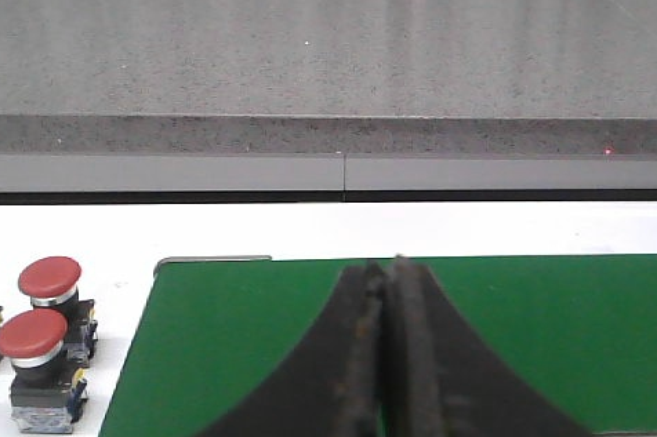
Question: Does the red button @ (x=53, y=275) have a width larger than 1.9 centimetres? Reply YES or NO.
Answer: YES

Question: Quick one: depth of the red button @ (x=53, y=275), in cm?
Answer: Around 44.7 centimetres.

